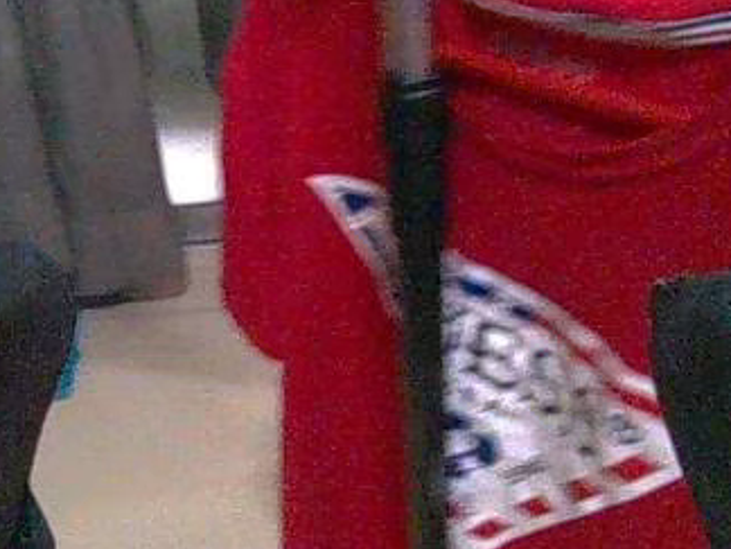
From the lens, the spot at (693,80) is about 29 centimetres away.
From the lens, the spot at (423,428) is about 42 centimetres away.
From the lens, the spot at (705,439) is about 10 centimetres away.
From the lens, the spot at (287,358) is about 48 centimetres away.
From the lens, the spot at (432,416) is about 42 centimetres away.
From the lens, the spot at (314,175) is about 42 centimetres away.
